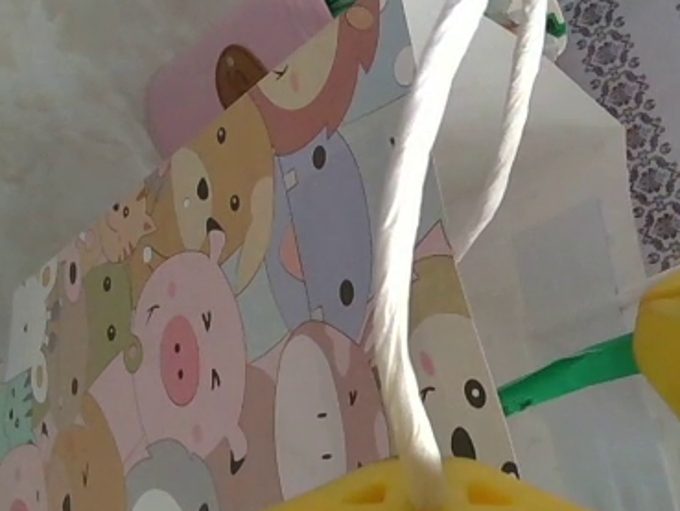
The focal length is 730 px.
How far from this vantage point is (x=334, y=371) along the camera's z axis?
160 mm

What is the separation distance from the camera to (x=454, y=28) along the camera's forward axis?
0.089 meters

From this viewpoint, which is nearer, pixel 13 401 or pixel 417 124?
pixel 417 124

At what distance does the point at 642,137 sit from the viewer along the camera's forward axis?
83.9 cm

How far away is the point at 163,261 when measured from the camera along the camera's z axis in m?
0.226

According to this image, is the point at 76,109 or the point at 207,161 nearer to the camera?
the point at 207,161

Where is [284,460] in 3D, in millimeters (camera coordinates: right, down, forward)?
(-12, 47, 170)

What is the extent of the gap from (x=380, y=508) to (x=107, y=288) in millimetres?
194

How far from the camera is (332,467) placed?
0.158 metres

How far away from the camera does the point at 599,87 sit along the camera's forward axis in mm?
886

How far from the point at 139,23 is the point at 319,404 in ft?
1.236

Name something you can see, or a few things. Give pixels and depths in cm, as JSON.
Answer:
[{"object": "paper bag", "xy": [231, 336], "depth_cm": 19.3}]

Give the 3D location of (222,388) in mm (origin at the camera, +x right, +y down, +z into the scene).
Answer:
(-30, 34, 193)

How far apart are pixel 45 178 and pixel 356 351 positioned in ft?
0.952

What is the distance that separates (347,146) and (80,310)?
5.68 inches

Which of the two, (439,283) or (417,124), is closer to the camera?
(417,124)

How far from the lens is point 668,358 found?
0.468 ft

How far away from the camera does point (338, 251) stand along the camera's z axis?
0.539 ft
